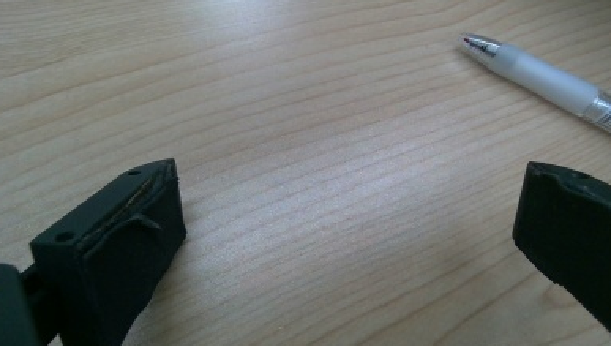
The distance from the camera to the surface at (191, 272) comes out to 3.7 inches.
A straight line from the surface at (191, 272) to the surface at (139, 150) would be 1.7 inches long.
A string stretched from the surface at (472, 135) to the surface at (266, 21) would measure 3.6 inches.
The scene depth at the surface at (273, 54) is 5.1 inches.
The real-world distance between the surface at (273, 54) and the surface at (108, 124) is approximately 2.5 inches.
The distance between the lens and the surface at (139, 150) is 4.2 inches.
